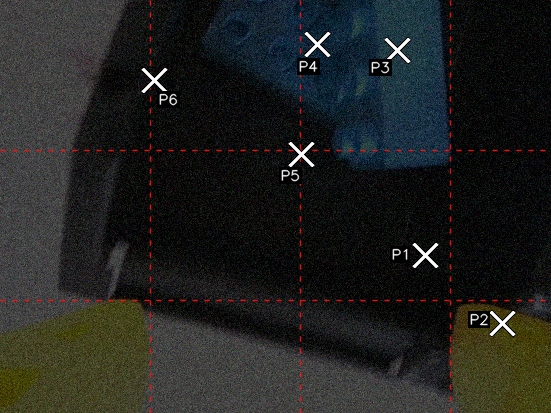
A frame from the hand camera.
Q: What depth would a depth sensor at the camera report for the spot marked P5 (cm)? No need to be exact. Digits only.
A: 20
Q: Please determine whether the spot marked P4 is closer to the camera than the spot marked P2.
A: No.
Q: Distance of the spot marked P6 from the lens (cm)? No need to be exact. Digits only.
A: 14
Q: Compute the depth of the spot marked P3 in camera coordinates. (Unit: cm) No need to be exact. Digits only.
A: 15
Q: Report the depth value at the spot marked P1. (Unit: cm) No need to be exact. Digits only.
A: 19
